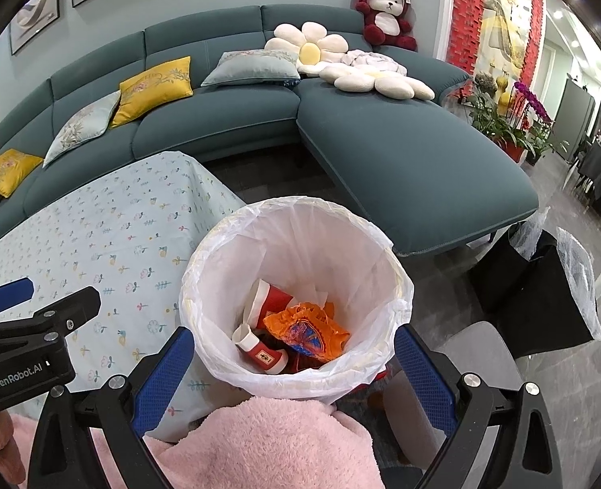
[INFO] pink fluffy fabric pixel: (261, 451)
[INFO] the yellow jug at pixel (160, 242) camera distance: Not visible.
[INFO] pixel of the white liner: (293, 239)
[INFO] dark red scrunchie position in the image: Not found.
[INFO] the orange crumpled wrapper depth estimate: 36.9 centimeters.
